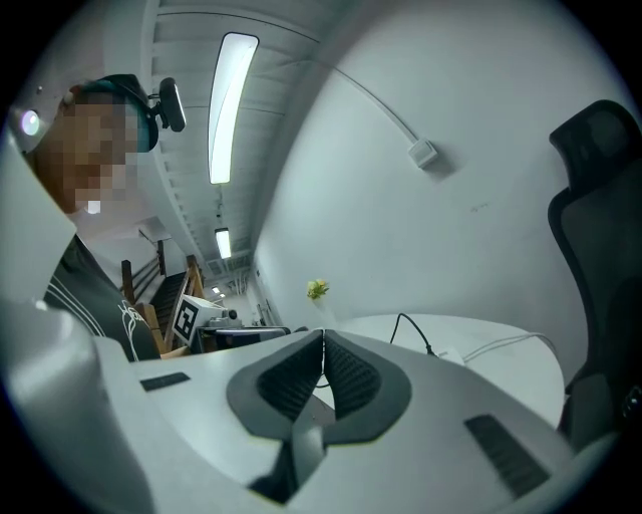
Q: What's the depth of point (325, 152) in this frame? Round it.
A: Roughly 89 centimeters.
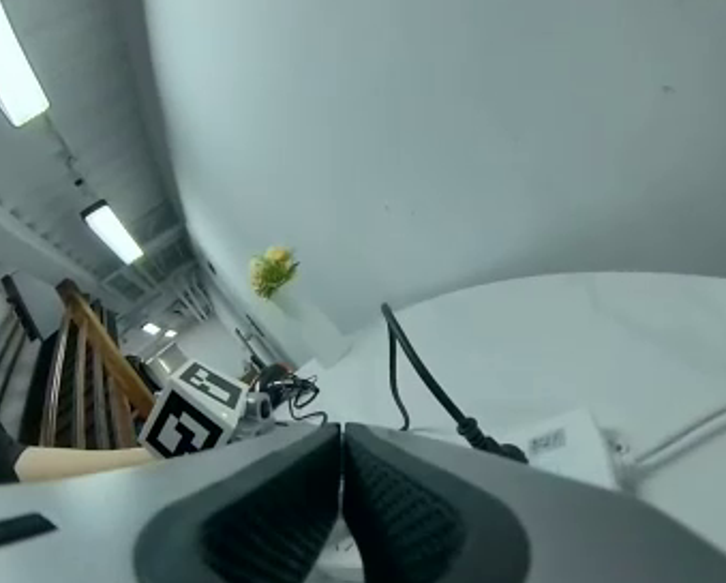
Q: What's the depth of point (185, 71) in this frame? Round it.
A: Roughly 94 centimeters.
